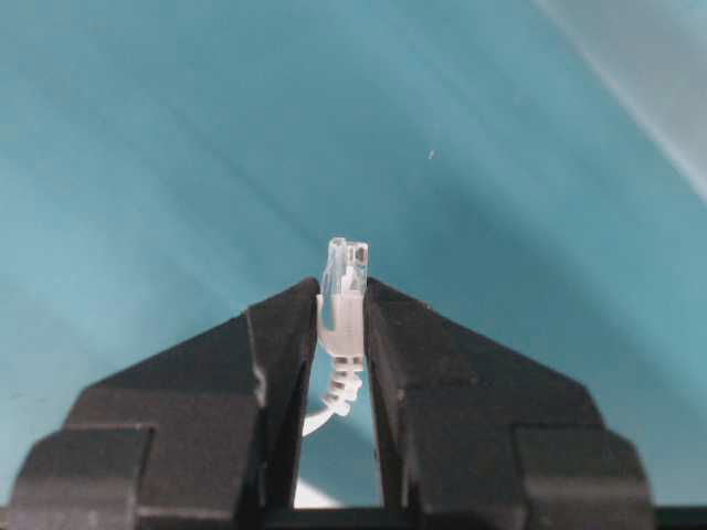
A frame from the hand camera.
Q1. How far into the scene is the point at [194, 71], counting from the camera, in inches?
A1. 9.7 inches

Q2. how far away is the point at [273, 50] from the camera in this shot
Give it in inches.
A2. 10.0 inches

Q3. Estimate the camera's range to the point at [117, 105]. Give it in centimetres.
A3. 23.7 centimetres

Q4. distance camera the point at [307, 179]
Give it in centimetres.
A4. 25.3 centimetres

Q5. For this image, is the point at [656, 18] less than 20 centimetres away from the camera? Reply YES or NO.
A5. NO

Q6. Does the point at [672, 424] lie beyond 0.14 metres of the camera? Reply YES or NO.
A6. YES

